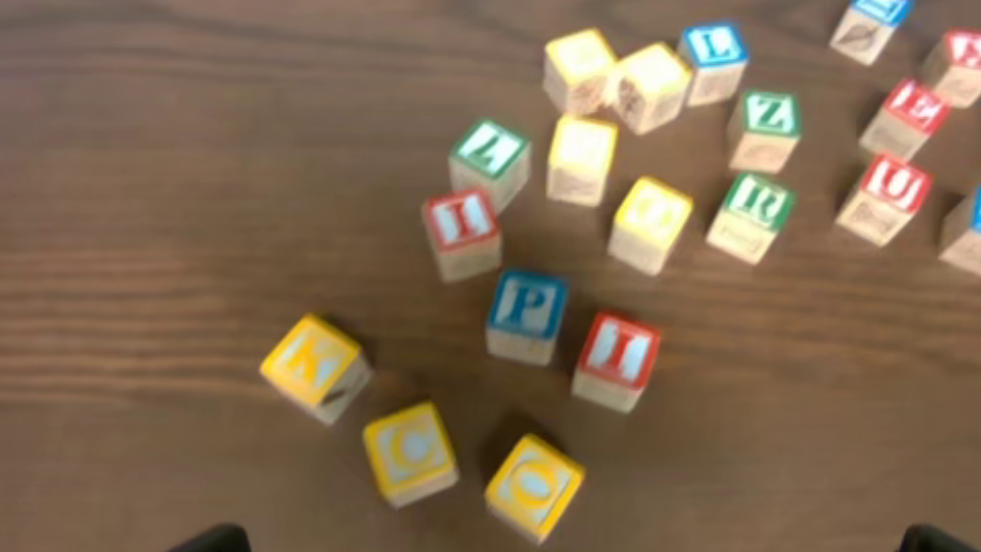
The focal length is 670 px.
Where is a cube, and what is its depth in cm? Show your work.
Position in the image: (313, 366)
Opposite edges: (283, 339), (355, 397)
Apparent size = sqrt((355 - 283)^2 + (397 - 339)^2) = 92 px
Actual size: about 3.9 cm
Distance = focal length * actual size / apparent size = 670 * 3.9 / 92 = 28.4 cm
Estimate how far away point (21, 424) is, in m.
0.288
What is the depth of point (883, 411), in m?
0.321
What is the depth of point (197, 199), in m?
0.340
